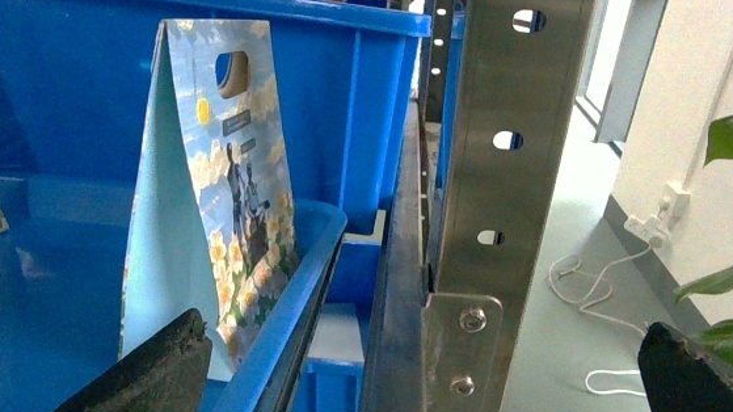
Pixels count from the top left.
- the flower gift bag at (x=211, y=234) lateral side vs the fingertips: left
- the flower gift bag at (x=211, y=234) approach depth from fingertips: 4.1 inches
